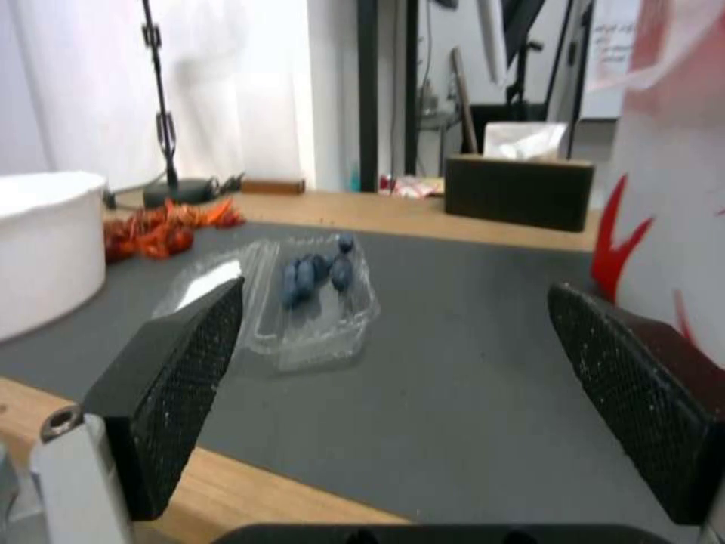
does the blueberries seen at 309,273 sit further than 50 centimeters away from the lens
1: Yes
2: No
2: No
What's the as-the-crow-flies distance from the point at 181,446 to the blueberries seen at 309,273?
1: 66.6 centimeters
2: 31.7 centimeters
2: 31.7 centimeters
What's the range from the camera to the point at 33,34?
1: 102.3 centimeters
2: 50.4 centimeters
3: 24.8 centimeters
1: 102.3 centimeters
